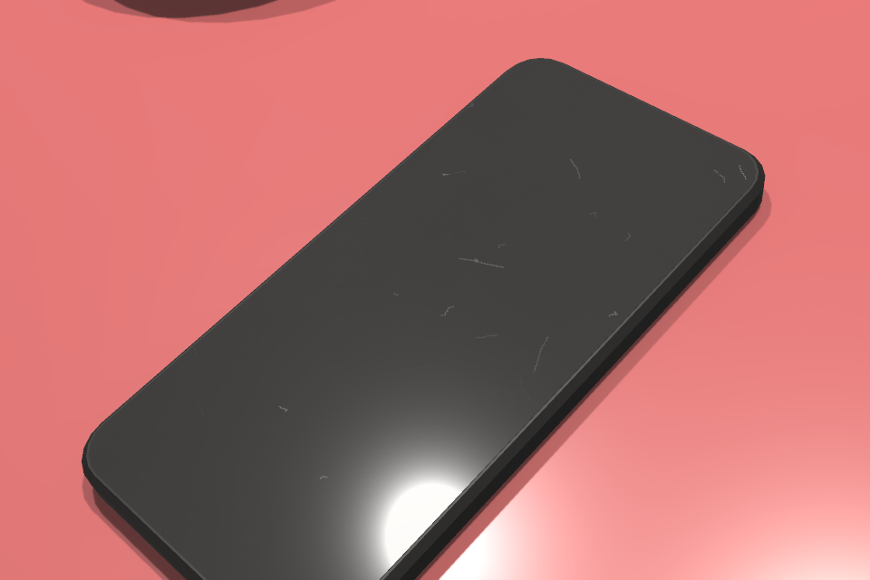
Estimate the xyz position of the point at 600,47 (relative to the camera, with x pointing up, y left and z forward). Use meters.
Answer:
(0.060, -0.041, 0.285)

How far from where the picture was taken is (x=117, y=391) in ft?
0.788

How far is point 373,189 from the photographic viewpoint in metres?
0.254

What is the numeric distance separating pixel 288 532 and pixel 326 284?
0.056 m

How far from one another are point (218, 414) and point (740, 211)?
0.375ft

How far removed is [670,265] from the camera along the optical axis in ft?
0.755

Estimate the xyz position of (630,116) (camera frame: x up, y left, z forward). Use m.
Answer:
(0.039, -0.044, 0.257)

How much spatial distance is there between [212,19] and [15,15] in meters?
0.060

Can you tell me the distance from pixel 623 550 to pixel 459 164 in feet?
0.312

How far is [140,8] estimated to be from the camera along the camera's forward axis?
1.053 feet

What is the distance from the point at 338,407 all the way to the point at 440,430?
21mm

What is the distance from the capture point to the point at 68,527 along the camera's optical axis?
0.222 meters

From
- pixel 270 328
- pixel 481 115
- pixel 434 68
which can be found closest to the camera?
pixel 270 328

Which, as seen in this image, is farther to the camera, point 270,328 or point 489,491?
point 270,328

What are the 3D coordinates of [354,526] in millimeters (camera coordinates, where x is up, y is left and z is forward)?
(-42, 14, 204)

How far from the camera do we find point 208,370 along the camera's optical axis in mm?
230

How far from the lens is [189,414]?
0.735 feet

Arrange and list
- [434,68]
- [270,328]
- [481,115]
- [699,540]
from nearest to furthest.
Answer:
1. [699,540]
2. [270,328]
3. [481,115]
4. [434,68]

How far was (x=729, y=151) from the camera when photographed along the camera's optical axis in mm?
247

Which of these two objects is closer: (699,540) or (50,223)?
(699,540)

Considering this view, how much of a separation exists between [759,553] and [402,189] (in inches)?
4.23

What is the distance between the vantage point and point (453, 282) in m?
0.235

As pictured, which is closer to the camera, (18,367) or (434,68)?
(18,367)
